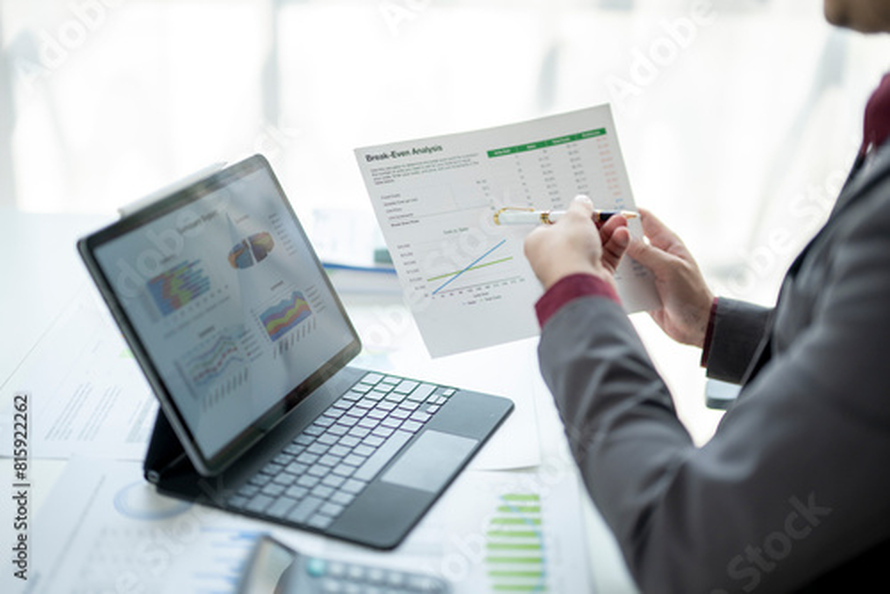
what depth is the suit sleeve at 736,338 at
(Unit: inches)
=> Maybe 56.8 inches.
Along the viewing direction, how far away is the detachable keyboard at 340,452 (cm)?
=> The detachable keyboard at 340,452 sits about 128.3 centimetres away.
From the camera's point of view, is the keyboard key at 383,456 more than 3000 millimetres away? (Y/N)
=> N
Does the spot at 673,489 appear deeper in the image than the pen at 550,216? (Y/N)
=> N
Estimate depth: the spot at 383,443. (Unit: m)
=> 1.295 metres from the camera.
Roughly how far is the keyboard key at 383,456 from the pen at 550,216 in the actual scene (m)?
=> Roughly 0.299 metres in a straight line.
